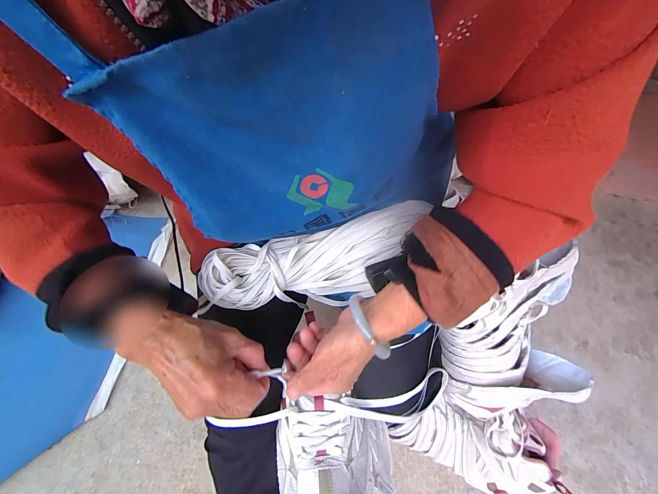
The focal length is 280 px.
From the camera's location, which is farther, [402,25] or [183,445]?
[183,445]

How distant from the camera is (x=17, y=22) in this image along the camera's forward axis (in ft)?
0.480

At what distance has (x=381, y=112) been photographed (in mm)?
187

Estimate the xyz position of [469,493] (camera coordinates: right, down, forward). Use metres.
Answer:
(0.306, 0.536, 0.605)

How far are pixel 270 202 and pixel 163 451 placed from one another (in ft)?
2.189

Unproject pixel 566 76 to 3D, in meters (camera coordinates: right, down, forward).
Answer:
(0.144, -0.104, 0.169)

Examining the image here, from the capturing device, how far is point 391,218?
35.5 cm

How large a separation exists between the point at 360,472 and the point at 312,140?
1.182ft

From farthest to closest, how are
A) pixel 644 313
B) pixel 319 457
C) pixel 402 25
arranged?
pixel 644 313, pixel 319 457, pixel 402 25

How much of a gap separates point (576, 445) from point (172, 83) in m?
0.997

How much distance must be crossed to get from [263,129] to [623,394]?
40.96 inches

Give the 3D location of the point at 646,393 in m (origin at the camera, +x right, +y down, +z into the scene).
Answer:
(0.801, 0.368, 0.702)

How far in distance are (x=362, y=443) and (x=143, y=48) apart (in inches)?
16.70

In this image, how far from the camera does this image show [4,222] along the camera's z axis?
0.749 ft

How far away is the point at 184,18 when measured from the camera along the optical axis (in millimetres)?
159

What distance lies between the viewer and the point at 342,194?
10.37 inches

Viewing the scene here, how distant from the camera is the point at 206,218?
27.0 centimetres

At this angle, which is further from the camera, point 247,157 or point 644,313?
point 644,313

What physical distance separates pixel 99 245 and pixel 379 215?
298 mm

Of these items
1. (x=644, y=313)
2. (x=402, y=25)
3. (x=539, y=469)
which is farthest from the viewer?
(x=644, y=313)

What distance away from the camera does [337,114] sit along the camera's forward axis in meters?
0.192

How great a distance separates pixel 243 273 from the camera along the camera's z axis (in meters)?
0.345

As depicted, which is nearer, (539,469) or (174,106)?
(174,106)
